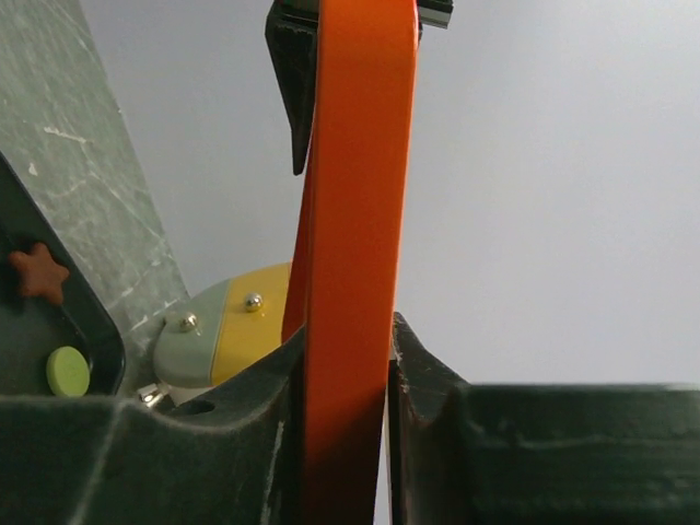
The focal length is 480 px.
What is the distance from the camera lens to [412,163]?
73.1 cm

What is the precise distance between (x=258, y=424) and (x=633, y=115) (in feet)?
2.780

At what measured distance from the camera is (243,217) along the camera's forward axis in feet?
2.432

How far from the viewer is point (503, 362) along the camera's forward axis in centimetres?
78.8

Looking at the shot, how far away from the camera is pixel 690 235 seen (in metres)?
0.764

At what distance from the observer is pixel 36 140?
47.5cm

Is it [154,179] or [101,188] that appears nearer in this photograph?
[101,188]

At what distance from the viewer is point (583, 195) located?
29.45 inches

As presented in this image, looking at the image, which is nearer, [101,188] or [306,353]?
[306,353]

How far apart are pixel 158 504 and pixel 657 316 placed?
0.925 meters

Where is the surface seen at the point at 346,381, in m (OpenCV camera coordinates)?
(-0.001, 0.022, 0.088)

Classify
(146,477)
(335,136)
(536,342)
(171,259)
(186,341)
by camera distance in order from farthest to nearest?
(536,342), (171,259), (186,341), (335,136), (146,477)

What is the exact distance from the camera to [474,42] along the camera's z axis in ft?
2.326

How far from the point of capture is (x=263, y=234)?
746 mm

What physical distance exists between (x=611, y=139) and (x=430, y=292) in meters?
0.382

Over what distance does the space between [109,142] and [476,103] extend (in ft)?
1.722

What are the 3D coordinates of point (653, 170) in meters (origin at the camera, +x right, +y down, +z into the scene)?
(0.497, -0.151, 0.744)

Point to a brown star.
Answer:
(37,270)
